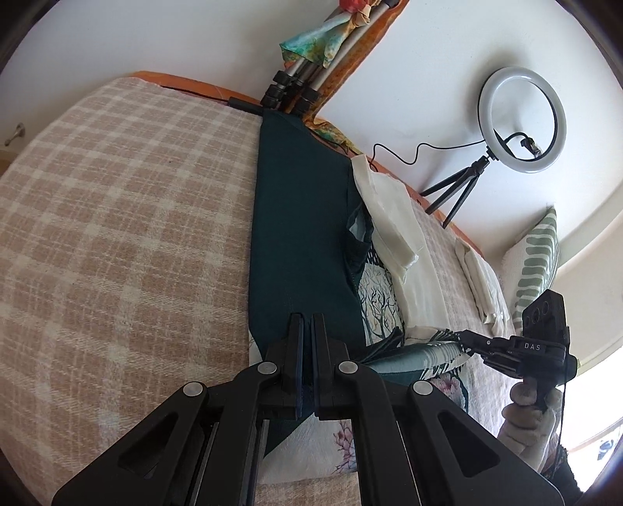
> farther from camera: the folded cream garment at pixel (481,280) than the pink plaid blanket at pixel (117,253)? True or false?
true
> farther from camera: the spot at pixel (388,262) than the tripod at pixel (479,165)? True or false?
false
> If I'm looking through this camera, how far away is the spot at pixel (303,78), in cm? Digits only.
27.8
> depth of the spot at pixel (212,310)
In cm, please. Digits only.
13.3
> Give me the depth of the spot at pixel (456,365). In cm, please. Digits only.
21.2
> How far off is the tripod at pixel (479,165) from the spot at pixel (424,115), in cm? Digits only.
16.6
